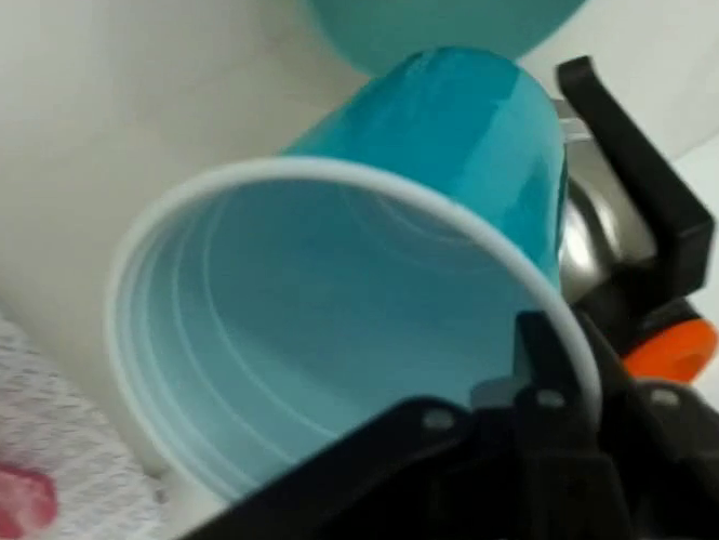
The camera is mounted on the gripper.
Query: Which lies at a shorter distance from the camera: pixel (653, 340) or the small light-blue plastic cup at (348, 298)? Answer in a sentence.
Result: The small light-blue plastic cup at (348, 298) is closer.
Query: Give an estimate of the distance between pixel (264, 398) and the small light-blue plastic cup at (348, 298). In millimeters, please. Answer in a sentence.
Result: That's roughly 35 millimetres.
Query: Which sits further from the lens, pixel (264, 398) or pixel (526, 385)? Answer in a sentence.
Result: Pixel (264, 398) is farther.
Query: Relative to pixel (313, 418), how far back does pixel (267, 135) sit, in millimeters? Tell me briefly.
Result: 226 millimetres, approximately.
